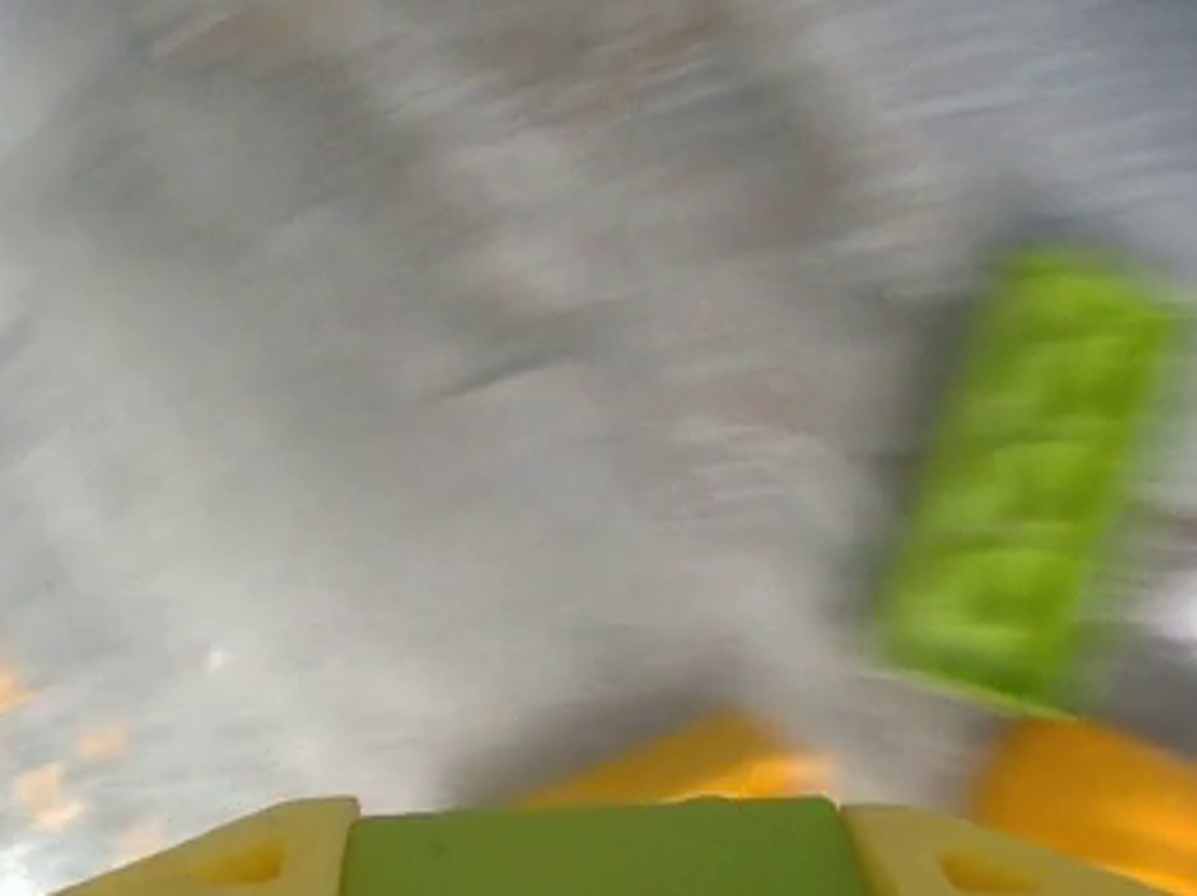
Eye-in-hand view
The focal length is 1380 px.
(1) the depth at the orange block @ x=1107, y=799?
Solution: ~186 mm
